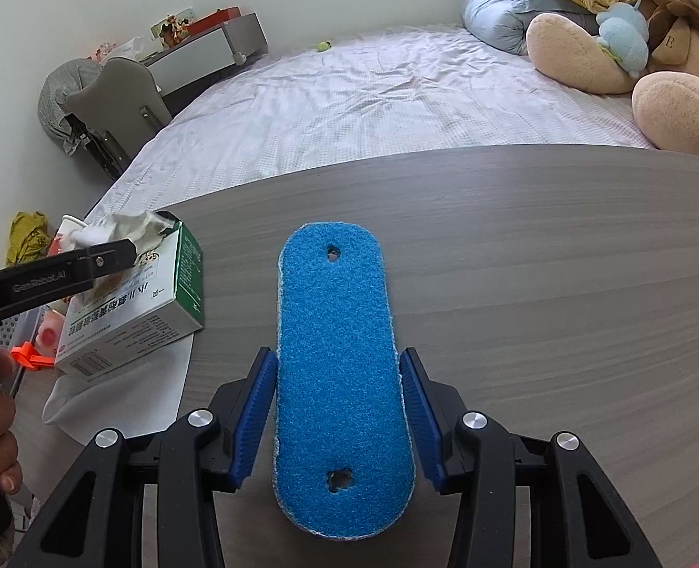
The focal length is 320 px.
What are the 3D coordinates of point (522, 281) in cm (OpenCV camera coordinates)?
(8.9, -0.1, 15.0)

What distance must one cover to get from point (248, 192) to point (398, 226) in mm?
144

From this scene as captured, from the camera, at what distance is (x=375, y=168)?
0.240m

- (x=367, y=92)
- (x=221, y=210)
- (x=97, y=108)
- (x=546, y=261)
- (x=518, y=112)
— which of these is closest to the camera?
(x=546, y=261)

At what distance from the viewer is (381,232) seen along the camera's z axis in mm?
194

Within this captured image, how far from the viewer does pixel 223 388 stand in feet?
0.292

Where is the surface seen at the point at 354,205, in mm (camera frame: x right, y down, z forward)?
(3, -53, 216)

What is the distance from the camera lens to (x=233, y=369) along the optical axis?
0.518ft

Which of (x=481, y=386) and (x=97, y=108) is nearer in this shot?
(x=481, y=386)

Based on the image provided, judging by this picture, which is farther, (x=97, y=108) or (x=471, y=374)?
(x=97, y=108)

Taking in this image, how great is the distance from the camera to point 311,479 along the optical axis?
0.308 ft

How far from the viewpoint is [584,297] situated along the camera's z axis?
134mm

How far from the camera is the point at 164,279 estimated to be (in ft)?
0.551

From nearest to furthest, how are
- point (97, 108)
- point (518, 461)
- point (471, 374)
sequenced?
1. point (518, 461)
2. point (471, 374)
3. point (97, 108)

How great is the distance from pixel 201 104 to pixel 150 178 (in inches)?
20.59

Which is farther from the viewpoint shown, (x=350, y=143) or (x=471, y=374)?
(x=350, y=143)

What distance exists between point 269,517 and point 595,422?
0.473 ft

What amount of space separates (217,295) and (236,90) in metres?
1.065

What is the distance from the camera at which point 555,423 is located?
10.5cm

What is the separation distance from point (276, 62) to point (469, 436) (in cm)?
145.5

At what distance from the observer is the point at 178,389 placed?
0.157 metres

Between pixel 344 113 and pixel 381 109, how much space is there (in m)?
0.071

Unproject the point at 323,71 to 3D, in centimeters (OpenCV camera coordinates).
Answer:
(-7.3, -63.8, 81.6)
